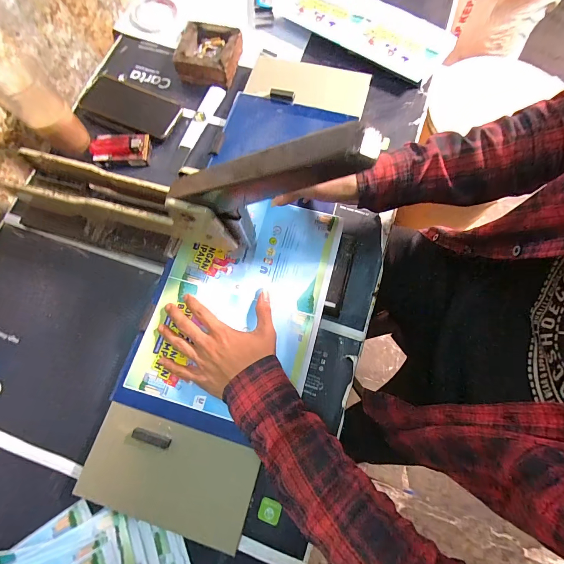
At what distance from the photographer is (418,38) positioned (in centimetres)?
53.1

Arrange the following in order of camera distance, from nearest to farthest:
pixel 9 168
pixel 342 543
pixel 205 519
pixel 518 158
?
pixel 342 543
pixel 518 158
pixel 205 519
pixel 9 168

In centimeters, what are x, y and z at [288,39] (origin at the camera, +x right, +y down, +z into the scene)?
(1.2, -46.4, 57.6)

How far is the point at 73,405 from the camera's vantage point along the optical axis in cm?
41.7

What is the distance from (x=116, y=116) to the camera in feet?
1.68

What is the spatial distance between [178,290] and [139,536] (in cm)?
29.5

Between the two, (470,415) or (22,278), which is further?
(22,278)

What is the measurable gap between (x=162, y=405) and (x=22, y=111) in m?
0.46

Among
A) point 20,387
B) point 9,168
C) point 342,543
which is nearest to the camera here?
point 342,543

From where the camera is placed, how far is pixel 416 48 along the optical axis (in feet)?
1.73

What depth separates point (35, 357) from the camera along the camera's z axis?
434 millimetres

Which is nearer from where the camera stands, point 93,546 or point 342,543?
point 342,543

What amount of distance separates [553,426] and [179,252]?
1.491 ft

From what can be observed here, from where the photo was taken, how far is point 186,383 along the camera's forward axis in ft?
1.27

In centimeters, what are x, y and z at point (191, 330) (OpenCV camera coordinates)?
(-11.4, 6.1, 37.8)

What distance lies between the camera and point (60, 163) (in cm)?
40.8

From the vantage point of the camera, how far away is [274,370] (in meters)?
0.35

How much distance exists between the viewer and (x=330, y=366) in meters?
0.41

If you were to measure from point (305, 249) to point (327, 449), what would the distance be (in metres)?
0.26

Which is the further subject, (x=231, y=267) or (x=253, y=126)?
(x=253, y=126)

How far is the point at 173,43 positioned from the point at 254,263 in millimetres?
484

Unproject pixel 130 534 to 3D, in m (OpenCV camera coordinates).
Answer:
(-0.176, 0.293, 0.349)

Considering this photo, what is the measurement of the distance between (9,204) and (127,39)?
1.250 feet
